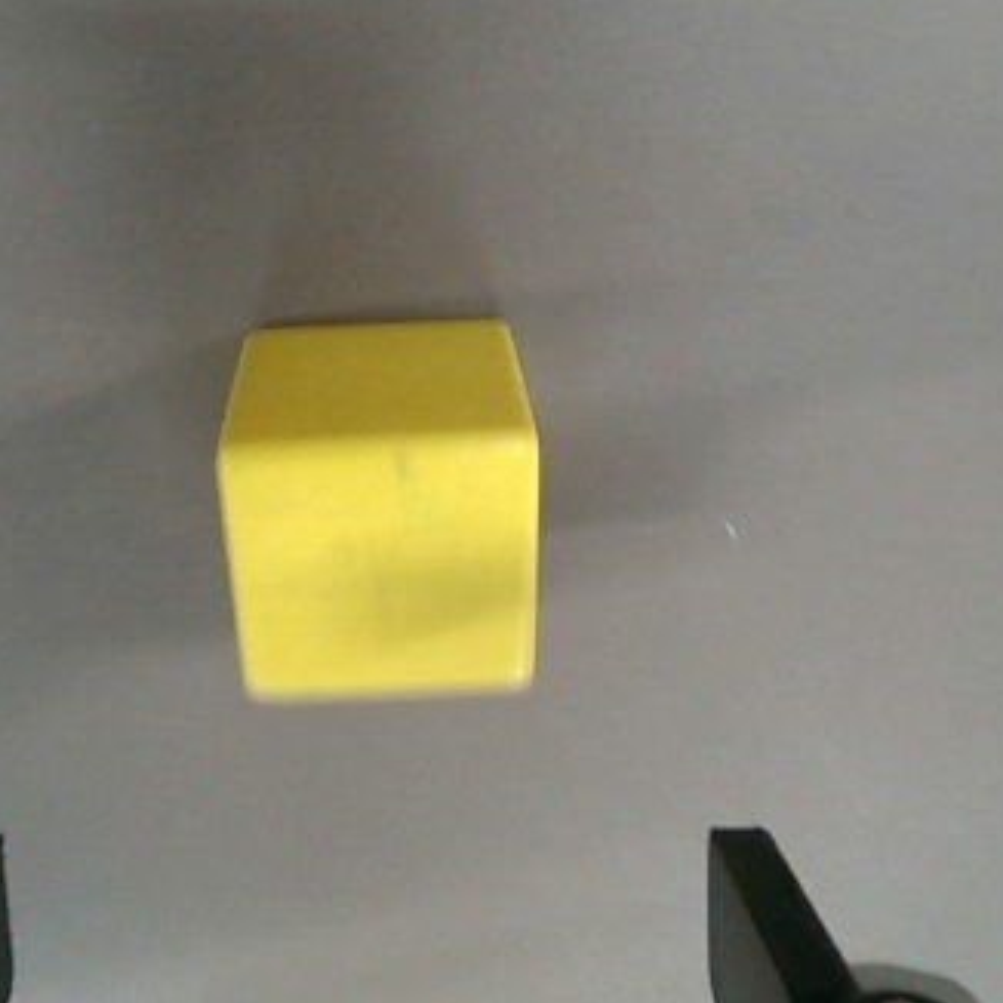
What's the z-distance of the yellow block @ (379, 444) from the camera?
approximately 0.19 metres

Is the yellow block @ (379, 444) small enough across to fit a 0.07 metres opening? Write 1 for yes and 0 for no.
1

